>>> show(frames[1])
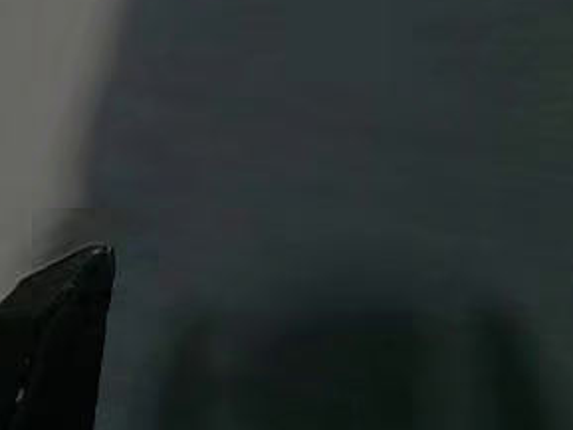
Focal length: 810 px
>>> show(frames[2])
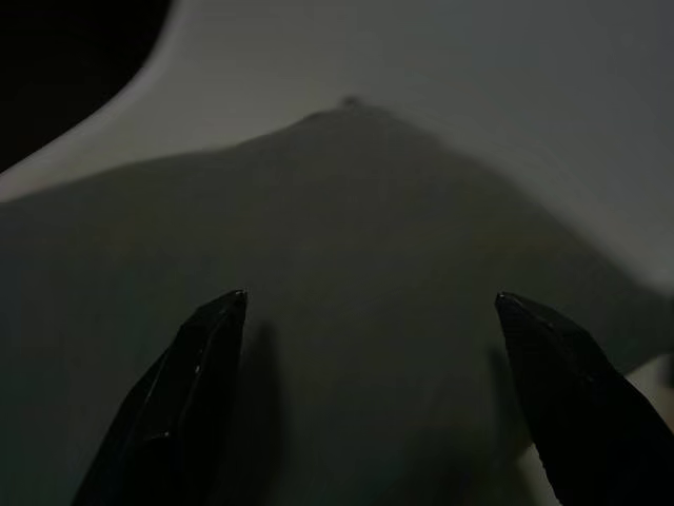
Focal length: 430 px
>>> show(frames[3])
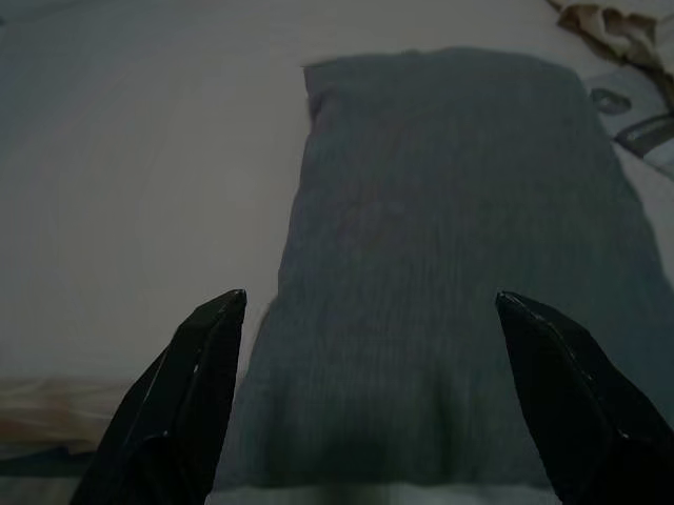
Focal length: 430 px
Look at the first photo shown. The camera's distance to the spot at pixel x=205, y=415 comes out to 19.1 centimeters.
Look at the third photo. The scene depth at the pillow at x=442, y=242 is 26.0 centimeters.
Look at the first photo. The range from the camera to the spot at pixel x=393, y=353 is 18.3 centimeters.
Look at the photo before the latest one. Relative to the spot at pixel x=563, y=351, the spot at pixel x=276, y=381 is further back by 4.9 centimeters.
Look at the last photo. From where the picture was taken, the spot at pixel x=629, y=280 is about 23.6 centimeters away.
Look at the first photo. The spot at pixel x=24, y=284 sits 9.7 centimeters from the camera.
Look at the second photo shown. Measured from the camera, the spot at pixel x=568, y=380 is 7.9 centimeters away.
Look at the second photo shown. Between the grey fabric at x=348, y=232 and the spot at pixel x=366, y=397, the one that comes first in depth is the spot at pixel x=366, y=397.
